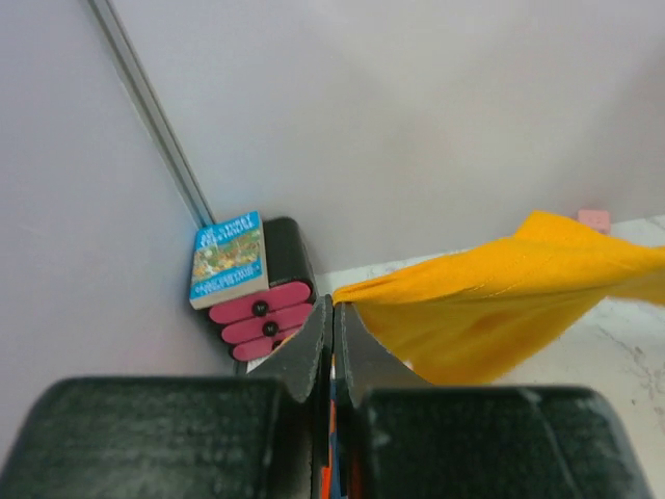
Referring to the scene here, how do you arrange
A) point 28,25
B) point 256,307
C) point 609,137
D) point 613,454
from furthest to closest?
point 609,137 → point 256,307 → point 28,25 → point 613,454

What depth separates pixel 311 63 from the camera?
658 mm

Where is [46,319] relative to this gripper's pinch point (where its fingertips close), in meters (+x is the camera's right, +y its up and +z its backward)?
(-0.288, -0.049, -0.250)

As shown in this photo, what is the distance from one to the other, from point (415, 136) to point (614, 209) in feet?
1.627

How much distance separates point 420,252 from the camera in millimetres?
934

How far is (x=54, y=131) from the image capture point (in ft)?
1.497

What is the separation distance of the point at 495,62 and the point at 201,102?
1.626ft

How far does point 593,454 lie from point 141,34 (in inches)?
29.40

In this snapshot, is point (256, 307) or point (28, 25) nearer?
point (28, 25)

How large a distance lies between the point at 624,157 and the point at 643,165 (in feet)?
0.173

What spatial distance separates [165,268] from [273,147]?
28.6 cm

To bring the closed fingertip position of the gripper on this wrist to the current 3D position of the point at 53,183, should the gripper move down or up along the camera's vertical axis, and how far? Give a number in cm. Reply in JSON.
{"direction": "up", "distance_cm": 9.3}

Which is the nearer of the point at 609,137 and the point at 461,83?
the point at 461,83

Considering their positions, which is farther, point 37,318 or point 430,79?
point 430,79

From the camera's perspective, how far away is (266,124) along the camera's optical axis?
28.28 inches

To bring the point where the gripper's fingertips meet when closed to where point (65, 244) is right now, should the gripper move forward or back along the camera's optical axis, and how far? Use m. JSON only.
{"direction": "forward", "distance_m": 0.294}

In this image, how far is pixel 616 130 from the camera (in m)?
0.762

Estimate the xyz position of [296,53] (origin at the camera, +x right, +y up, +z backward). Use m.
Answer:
(-0.067, 0.314, -0.646)

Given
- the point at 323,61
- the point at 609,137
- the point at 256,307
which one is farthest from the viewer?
the point at 609,137

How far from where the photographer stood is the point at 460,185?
824 millimetres

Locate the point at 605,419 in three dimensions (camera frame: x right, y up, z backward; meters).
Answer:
(0.021, -0.013, -0.032)

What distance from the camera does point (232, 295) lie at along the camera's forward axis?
0.679m

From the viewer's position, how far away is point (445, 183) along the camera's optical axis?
0.818 meters

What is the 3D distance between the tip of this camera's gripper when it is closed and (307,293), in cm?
57.8

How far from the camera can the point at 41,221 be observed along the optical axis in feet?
1.358

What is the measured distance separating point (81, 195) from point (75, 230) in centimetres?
4.7

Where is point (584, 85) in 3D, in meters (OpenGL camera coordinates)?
(0.429, 0.288, -0.704)
